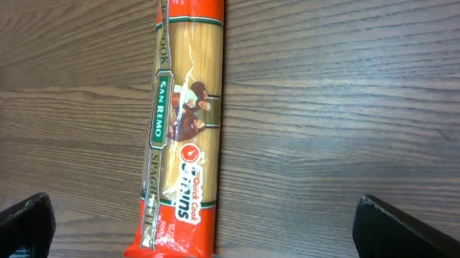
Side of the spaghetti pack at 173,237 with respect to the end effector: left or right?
Left, no doubt.
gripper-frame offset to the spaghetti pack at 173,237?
It's 2.8 cm left, 17.4 cm down and 14.1 cm forward.
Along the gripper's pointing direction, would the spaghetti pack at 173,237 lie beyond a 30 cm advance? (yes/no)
No
